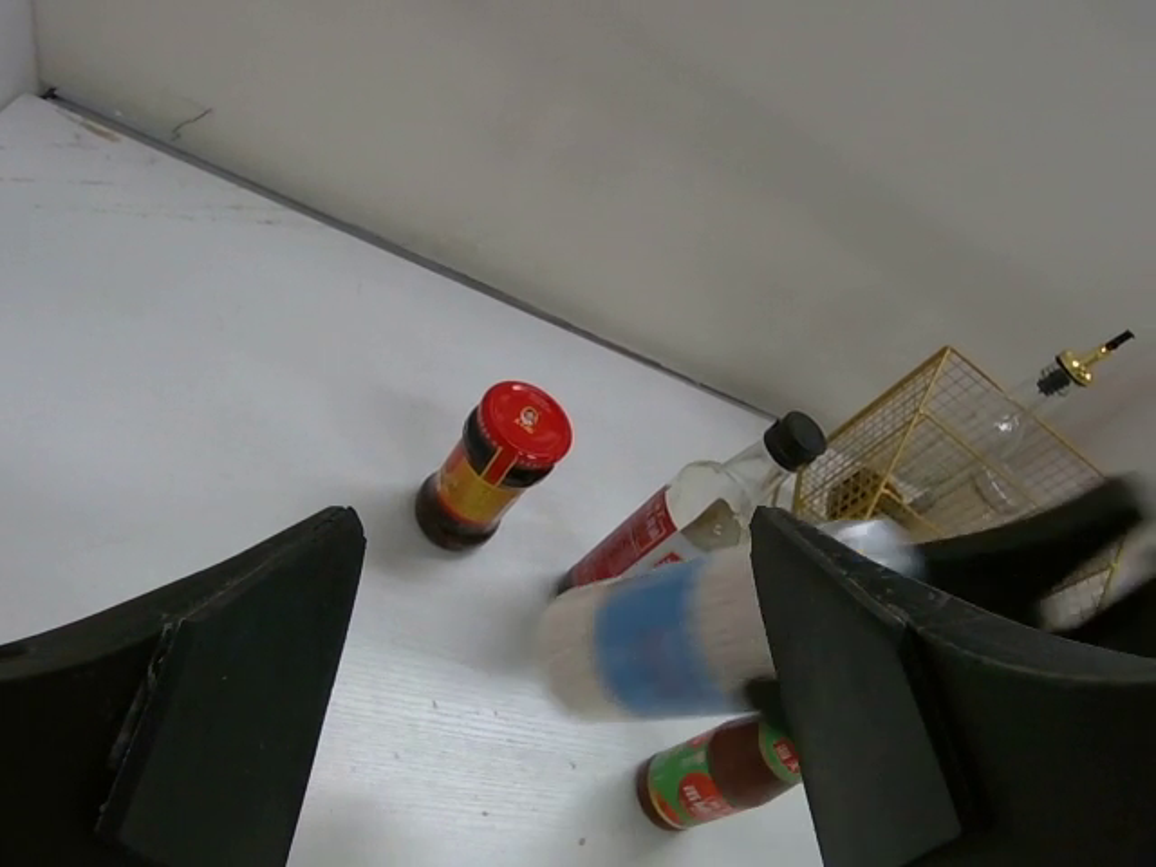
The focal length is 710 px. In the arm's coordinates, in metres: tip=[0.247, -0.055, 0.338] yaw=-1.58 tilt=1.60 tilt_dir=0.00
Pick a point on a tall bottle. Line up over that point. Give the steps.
Tall bottle: at (696, 515)
Where the gripper would land: (259, 837)
Gap right in the image ≈ 0.186 m
Gap up in the image ≈ 0.170 m
Image right, in the arm's axes = (cos(yaw), sin(yaw)) = (cos(-1.58), sin(-1.58)) = (-0.009, -1.000)
Image up, in the arm's axes = (-sin(yaw), cos(yaw)) = (1.000, -0.009)
Move = gap right * image right + gap up * image up = 0.186 * (-0.009, -1.000) + 0.170 * (1.000, -0.009) = (0.168, -0.188) m
Goal = tip + move = (0.247, -0.055) + (0.168, -0.188) = (0.415, -0.243) m
Length of the move = sqrt(0.168^2 + (-0.188)^2) = 0.252 m
Lined up to begin with (within 0.02 m)? 0.252 >= 0.02, so no
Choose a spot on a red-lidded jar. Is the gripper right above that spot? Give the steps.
Red-lidded jar: at (515, 434)
Where the gripper would land: (259, 837)
Gap right in the image ≈ 0.073 m
Gap up in the image ≈ 0.211 m
Image right, in the arm's axes = (cos(yaw), sin(yaw)) = (cos(-1.58), sin(-1.58)) = (-0.009, -1.000)
Image up, in the arm's axes = (-sin(yaw), cos(yaw)) = (1.000, -0.009)
Move = gap right * image right + gap up * image up = 0.073 * (-0.009, -1.000) + 0.211 * (1.000, -0.009) = (0.210, -0.075) m
Goal = tip + move = (0.247, -0.055) + (0.210, -0.075) = (0.457, -0.130) m
Length of the move = sqrt(0.210^2 + (-0.075)^2) = 0.223 m
Lined up (within 0.02 m)? 0.223 >= 0.02, so no
